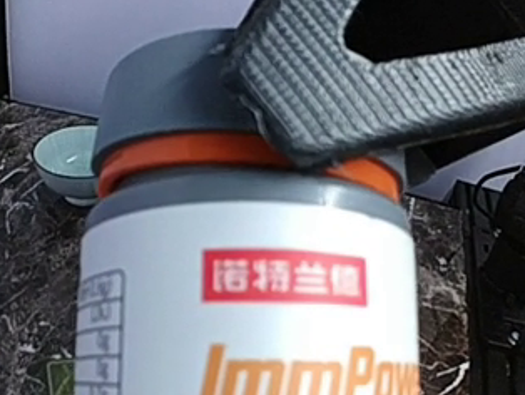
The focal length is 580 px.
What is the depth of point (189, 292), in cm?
6.7
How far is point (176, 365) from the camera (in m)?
0.066
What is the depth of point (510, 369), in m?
0.497
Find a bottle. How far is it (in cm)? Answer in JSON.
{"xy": [248, 350], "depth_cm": 6.5}
